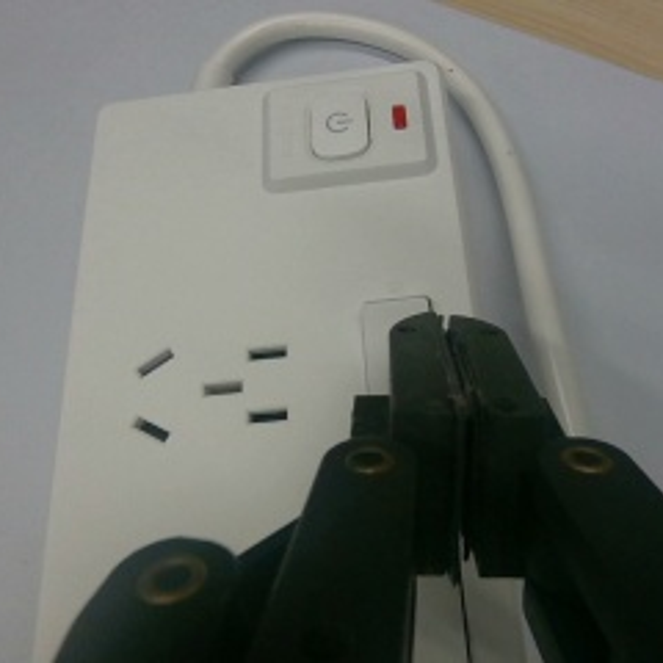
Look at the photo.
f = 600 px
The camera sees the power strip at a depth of 13 cm.
